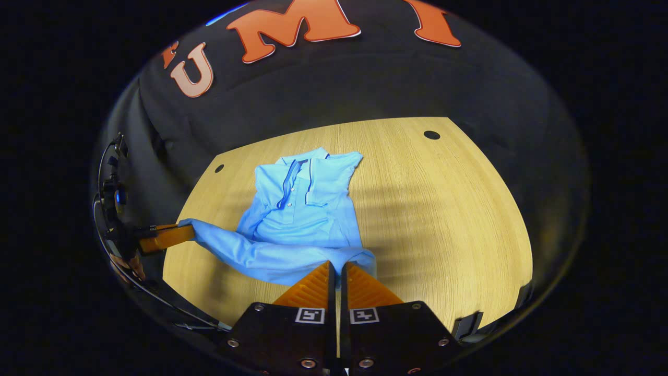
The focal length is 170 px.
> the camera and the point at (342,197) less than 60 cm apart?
Yes
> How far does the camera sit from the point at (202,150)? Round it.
Somewhere near 62 cm.
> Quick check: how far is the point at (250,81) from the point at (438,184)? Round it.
I get 62 cm.
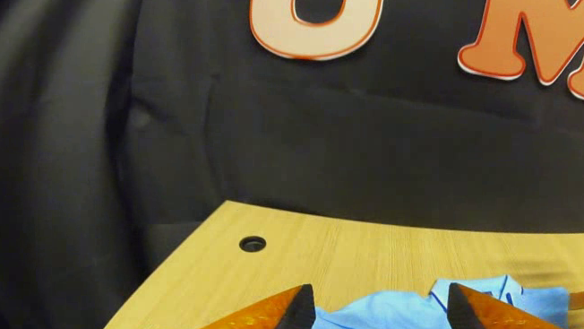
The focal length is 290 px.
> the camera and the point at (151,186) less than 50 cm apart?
No
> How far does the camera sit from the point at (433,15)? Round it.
Somewhere near 37 cm.
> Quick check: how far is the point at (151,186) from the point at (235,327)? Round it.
I get 74 cm.
